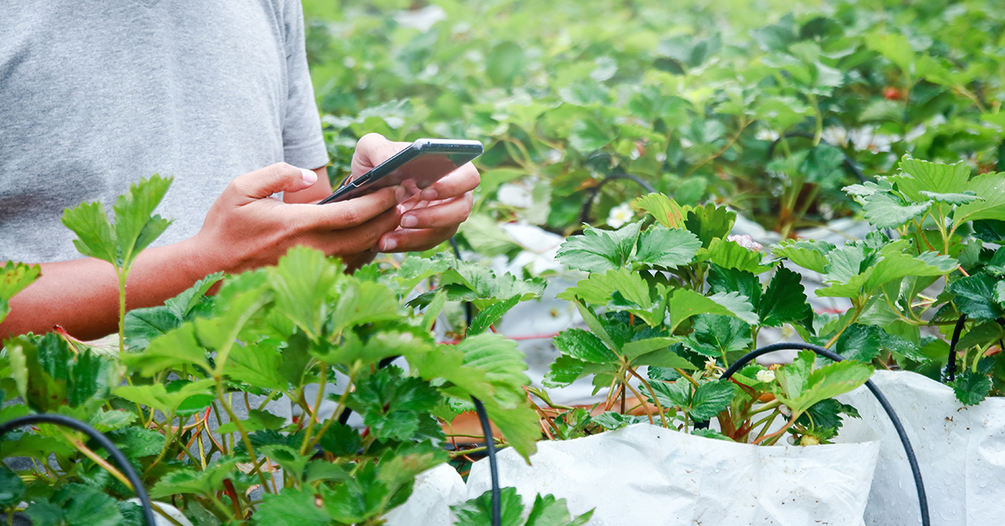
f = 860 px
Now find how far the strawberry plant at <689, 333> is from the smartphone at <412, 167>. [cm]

25.3 centimetres

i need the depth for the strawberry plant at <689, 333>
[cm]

63.8 centimetres

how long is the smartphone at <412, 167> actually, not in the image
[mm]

138 millimetres

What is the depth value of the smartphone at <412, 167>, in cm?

68.7 centimetres

